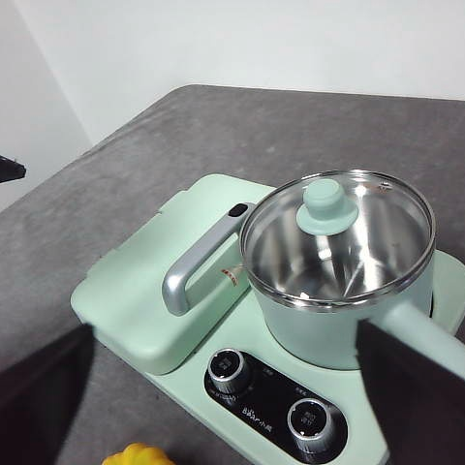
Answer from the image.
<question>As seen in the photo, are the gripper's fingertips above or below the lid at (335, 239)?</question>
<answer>below</answer>
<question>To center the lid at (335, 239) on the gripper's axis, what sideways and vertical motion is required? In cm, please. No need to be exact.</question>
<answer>9 centimetres right / 6 centimetres down</answer>
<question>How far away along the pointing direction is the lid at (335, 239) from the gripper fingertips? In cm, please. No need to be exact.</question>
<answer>22 centimetres</answer>
